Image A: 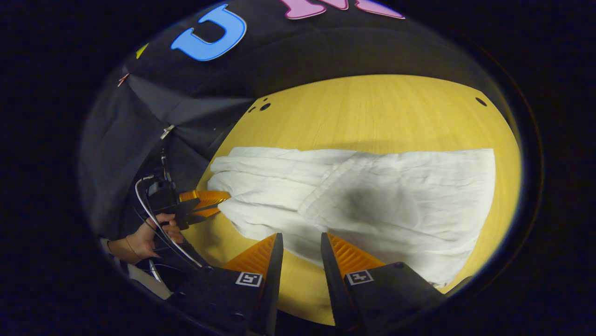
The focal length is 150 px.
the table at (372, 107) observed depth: 0.318 metres
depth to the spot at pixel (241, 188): 0.334 metres
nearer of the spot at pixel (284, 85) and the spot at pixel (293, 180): The spot at pixel (293, 180)
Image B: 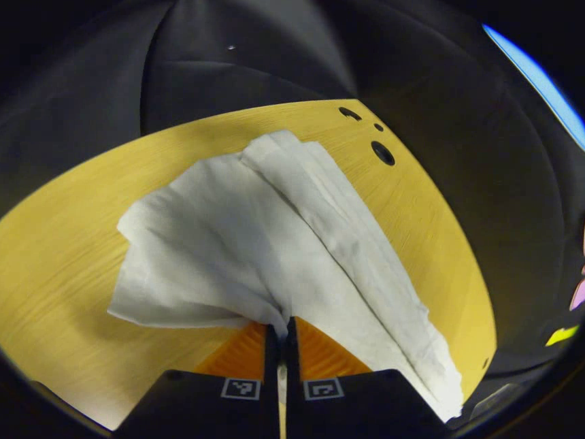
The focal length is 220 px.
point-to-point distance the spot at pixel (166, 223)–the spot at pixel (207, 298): 0.057 metres
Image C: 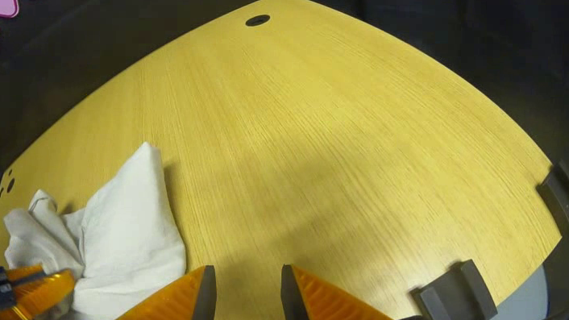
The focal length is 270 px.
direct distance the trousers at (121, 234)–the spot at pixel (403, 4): 0.789 metres
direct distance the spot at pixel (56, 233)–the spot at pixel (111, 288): 0.144 metres
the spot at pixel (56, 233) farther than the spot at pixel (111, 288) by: 0.042 metres
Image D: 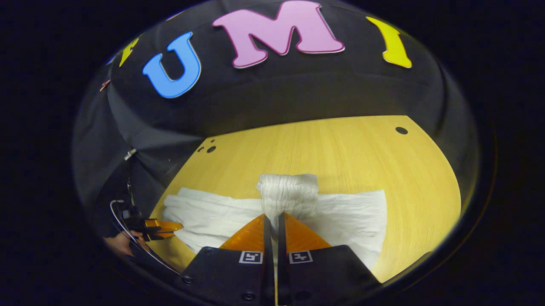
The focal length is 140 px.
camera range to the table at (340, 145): 0.414 metres
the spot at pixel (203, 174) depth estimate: 0.541 metres
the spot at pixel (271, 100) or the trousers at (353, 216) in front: The trousers at (353, 216)
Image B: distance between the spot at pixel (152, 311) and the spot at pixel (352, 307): 0.153 metres
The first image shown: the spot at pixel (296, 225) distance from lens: 0.226 metres
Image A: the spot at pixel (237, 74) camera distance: 0.512 metres
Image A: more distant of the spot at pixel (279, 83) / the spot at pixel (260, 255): The spot at pixel (279, 83)
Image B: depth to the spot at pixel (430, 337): 0.178 metres
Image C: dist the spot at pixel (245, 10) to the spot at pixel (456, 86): 0.528 metres
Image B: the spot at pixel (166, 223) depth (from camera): 0.117 metres
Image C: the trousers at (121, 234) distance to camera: 0.229 metres
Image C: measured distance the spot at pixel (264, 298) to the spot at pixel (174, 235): 0.113 metres
